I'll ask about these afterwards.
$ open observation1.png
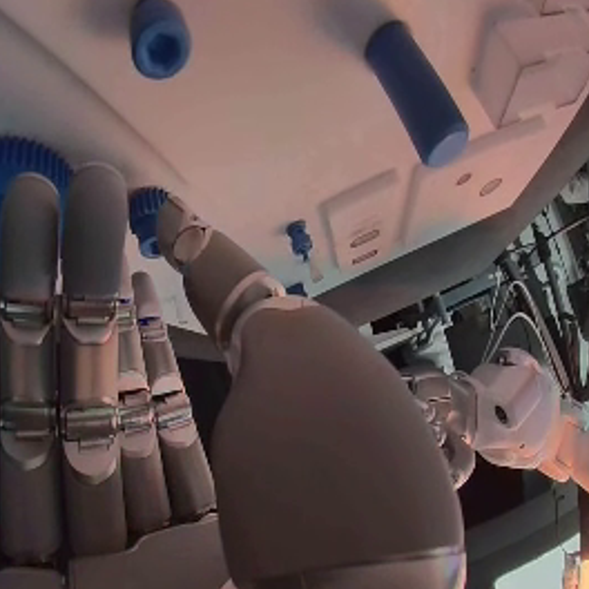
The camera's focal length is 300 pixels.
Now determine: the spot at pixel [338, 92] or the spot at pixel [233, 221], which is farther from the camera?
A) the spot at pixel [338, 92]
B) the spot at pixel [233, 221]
B

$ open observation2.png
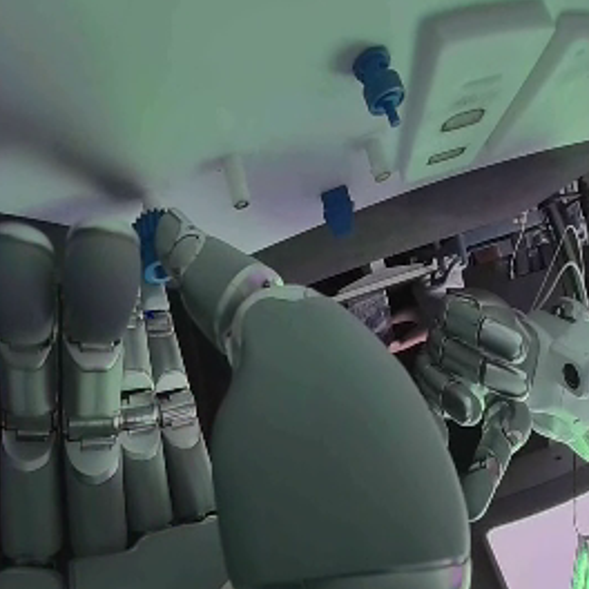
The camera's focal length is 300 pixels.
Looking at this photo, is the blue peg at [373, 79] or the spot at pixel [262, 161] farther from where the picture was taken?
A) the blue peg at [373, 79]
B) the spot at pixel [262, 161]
B

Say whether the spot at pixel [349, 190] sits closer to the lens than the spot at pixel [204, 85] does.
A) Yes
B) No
B

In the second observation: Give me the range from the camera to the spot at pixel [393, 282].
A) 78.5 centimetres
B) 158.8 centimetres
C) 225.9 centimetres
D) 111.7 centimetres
B

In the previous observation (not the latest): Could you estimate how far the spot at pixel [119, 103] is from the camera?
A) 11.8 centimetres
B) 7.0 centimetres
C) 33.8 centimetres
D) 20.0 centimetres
B

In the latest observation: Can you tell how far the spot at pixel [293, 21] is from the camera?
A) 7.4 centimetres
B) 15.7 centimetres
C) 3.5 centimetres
A

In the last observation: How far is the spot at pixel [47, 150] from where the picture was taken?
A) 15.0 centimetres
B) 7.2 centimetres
B

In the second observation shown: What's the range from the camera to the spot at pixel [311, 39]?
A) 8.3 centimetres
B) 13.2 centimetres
A

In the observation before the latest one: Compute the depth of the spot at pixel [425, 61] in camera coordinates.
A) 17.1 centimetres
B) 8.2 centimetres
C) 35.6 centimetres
B

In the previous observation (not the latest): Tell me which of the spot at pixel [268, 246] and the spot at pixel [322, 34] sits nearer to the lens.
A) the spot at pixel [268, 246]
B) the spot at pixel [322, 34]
B

